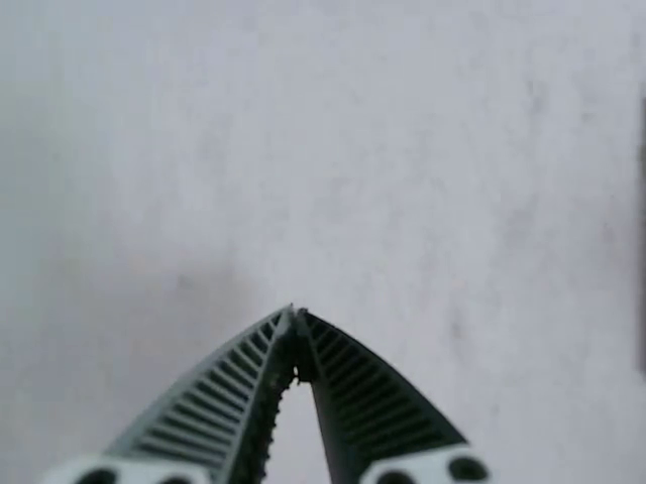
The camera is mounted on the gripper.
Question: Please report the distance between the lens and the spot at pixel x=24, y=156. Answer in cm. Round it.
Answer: 17

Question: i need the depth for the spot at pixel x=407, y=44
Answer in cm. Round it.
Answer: 18

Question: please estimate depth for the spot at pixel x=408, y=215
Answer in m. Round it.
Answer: 0.17

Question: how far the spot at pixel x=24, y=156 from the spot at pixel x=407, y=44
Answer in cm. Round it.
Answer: 15

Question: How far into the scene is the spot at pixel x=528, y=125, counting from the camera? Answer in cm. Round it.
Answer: 17

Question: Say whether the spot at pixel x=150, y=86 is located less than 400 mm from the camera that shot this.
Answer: yes

